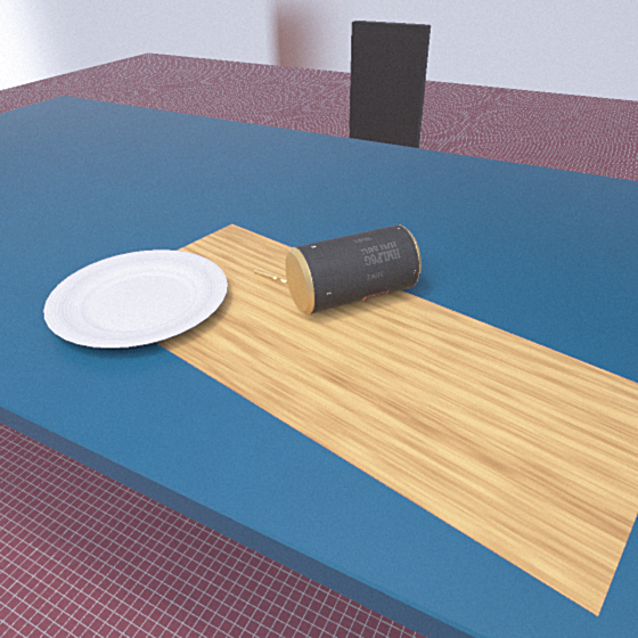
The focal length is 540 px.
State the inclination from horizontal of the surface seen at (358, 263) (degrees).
About 51°
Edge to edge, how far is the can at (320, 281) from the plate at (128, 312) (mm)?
About 61 millimeters
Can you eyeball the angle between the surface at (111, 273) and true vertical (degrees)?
About 72°
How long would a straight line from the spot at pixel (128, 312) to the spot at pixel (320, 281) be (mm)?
About 195 millimeters
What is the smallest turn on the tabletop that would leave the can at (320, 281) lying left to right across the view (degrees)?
About 24°
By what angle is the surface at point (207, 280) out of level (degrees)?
About 12°
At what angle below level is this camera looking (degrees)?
About 36°
